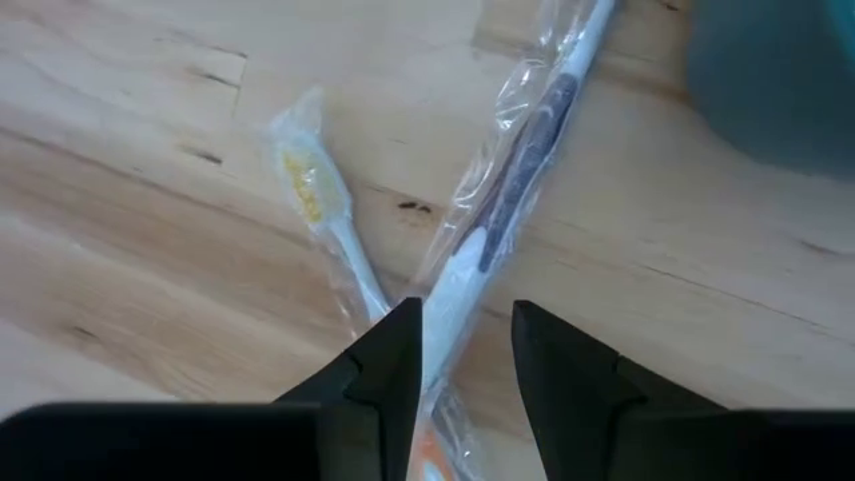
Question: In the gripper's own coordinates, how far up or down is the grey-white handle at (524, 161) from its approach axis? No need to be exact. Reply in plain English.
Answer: For the arm to point straight at the grey-white handle at (524, 161), its up/down shift in the gripper frame is 3 cm up.

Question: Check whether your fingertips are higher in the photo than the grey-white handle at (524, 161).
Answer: No.

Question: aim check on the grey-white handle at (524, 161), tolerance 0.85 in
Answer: No.

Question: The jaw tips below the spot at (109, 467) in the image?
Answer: No.

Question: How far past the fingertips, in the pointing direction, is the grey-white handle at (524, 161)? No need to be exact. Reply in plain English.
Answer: The forward offset of the grey-white handle at (524, 161) from the gripper's fingertips along the approach axis is 4 cm.

